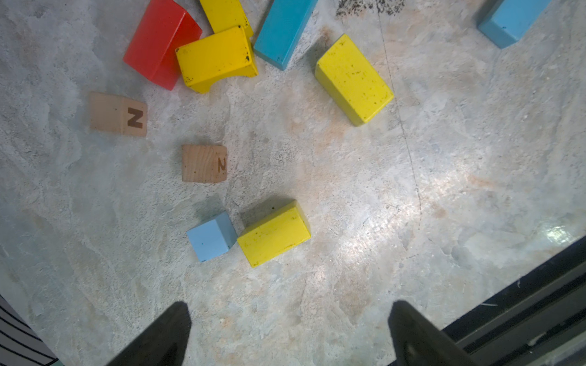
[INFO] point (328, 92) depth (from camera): 18.9 cm
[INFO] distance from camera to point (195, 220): 21.6 cm
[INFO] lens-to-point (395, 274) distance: 21.3 cm
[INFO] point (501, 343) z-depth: 21.3 cm
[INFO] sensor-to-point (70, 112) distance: 20.9 cm
